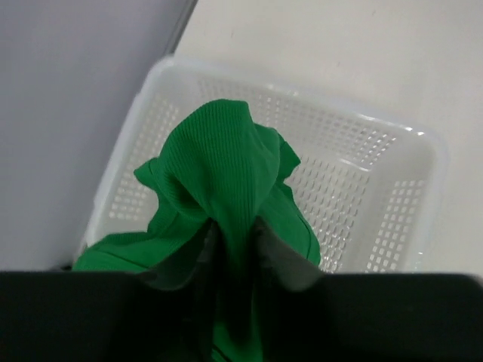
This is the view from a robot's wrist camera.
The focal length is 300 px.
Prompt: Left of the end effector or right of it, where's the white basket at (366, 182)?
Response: From what I can see, right.

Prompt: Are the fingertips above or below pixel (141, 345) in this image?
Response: In the image, the fingertips are above pixel (141, 345).

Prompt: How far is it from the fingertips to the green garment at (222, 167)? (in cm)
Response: 3.4 centimeters away.

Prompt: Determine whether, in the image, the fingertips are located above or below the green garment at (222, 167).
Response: In the image, the fingertips are below the green garment at (222, 167).

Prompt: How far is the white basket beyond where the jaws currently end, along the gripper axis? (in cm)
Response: 18.0 centimeters more.

